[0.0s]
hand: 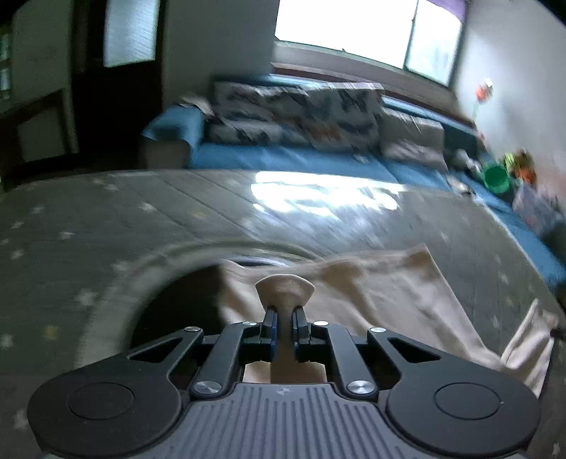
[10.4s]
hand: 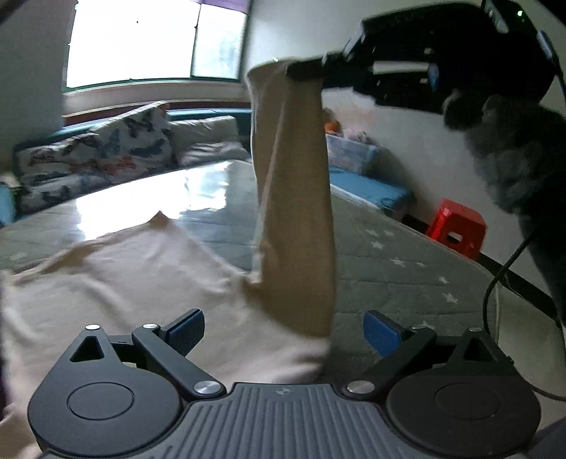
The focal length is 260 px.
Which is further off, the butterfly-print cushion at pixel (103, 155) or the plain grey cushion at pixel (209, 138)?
the plain grey cushion

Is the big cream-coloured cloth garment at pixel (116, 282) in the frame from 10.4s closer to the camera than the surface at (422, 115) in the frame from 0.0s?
yep

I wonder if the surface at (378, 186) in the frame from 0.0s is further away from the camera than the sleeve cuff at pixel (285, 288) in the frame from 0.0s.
yep

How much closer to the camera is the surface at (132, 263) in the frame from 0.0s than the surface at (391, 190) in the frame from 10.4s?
147.2 cm

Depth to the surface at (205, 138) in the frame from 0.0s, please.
around 141.0 cm

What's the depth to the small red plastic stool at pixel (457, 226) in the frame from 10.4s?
around 120.8 cm

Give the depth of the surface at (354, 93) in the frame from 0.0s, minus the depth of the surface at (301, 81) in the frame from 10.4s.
135.9 cm

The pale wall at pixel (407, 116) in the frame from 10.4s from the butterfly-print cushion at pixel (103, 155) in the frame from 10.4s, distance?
around 220.3 cm

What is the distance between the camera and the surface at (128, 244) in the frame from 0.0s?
around 29.5 cm

